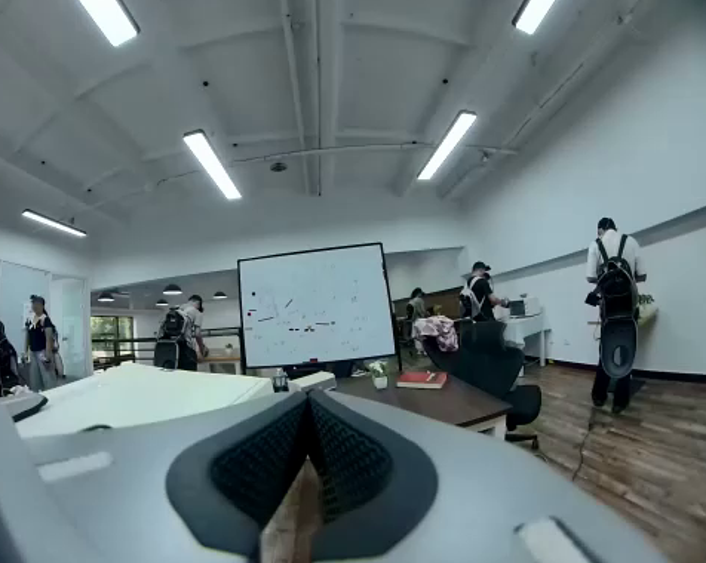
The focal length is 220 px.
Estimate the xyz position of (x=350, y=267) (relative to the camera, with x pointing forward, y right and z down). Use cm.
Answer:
(181.0, -1.6, -11.4)

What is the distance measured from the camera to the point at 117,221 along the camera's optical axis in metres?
3.034

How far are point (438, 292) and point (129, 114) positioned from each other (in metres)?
6.571

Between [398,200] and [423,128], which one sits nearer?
[423,128]

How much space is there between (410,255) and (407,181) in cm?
160.8

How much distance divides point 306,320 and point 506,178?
3908 millimetres

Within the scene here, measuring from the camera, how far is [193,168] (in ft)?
9.434

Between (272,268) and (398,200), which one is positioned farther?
(398,200)

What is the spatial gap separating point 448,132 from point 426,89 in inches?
29.23

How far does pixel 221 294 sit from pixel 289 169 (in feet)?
9.677

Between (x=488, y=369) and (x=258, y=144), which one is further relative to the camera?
(x=258, y=144)

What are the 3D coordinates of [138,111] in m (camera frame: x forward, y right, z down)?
(1.616, -2.586, -2.221)

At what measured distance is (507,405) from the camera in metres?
0.780

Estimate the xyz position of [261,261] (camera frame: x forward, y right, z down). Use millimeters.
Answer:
(1739, -747, -169)

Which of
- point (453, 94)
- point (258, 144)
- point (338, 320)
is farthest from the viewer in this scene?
point (258, 144)

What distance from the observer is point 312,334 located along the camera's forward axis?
5.568ft

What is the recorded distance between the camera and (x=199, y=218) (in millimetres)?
3575

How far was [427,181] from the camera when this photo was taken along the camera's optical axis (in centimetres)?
429.8

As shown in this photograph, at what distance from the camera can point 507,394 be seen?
92.8 cm

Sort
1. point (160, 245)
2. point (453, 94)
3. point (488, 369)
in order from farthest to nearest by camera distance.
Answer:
point (160, 245)
point (453, 94)
point (488, 369)

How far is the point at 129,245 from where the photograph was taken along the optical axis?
3.199 meters

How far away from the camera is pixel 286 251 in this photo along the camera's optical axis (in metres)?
3.792

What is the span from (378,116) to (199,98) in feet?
7.535
